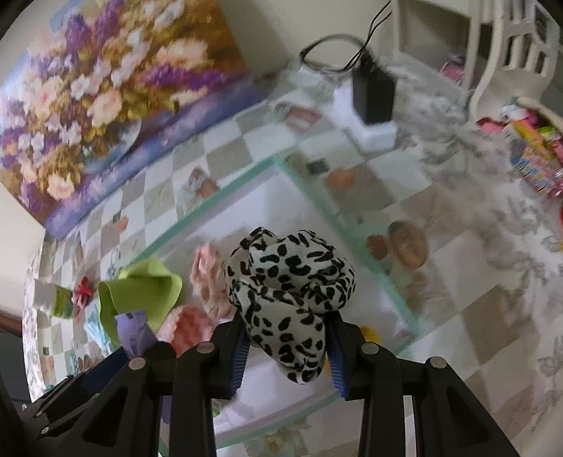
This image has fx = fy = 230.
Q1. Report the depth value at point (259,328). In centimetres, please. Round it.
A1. Depth: 9 centimeters.

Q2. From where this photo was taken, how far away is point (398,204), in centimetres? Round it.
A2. Approximately 23 centimeters.

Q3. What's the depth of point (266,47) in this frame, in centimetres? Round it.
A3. The depth is 36 centimeters.

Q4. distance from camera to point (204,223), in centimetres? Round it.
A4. The camera is 27 centimeters from point (204,223).

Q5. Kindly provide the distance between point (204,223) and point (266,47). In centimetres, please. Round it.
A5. roughly 37 centimeters

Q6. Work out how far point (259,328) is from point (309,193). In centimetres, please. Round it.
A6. Estimated: 17 centimeters.

